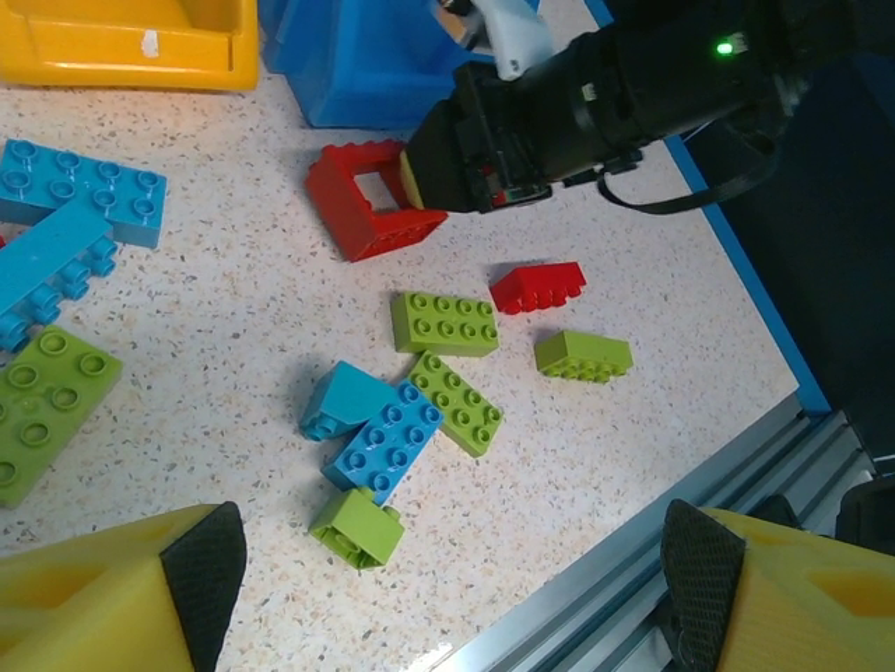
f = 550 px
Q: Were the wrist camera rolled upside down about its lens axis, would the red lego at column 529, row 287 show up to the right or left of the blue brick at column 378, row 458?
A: Left.
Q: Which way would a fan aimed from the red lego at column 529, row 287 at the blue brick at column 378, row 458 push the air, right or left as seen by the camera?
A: Left.
